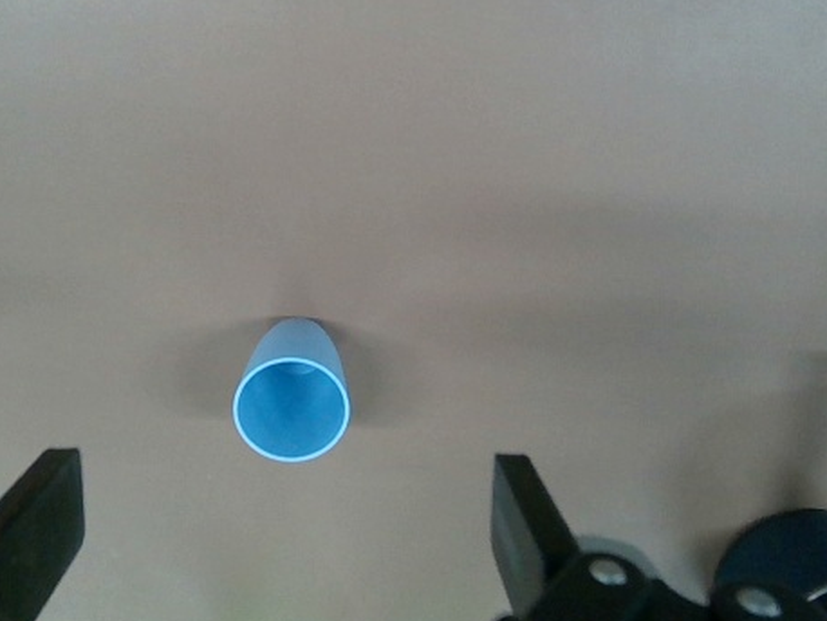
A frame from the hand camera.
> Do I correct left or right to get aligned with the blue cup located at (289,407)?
left
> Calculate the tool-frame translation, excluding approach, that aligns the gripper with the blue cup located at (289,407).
3 cm to the left, 13 cm down
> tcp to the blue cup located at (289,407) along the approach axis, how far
37 cm
